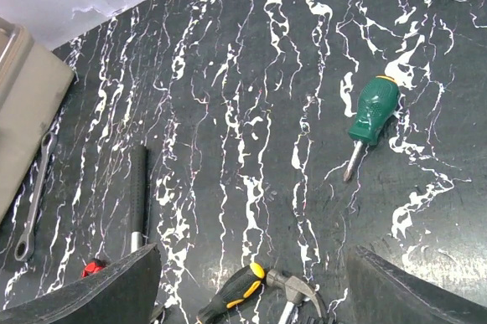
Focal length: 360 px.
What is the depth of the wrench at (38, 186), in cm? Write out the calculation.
Physical size ≈ 22.6 cm
Edges: (21, 261), (52, 133)
Size in the image = √((52 - 21)² + (261 - 133)²) = 132 px
Depth = focal length · physical size / size in the image = 360 · 22.6 / 132 = 61.6 cm
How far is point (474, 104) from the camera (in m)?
0.307
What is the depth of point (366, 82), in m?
0.365
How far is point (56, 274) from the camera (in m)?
0.532
